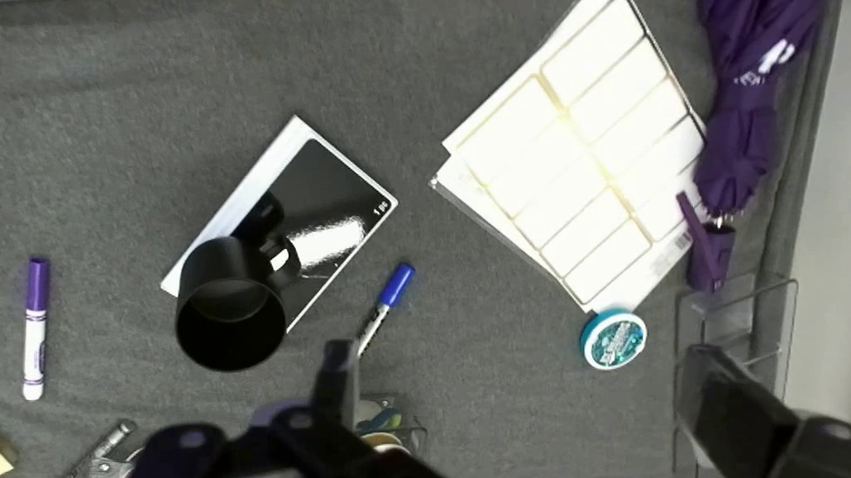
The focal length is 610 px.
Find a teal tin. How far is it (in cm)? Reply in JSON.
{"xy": [613, 341], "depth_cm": 74.5}
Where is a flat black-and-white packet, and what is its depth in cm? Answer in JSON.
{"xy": [321, 186], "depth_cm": 54.5}
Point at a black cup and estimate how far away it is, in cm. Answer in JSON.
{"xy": [218, 264], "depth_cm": 47.1}
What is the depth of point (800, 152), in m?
0.693
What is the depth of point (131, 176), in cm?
50.6
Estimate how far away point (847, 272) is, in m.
0.718
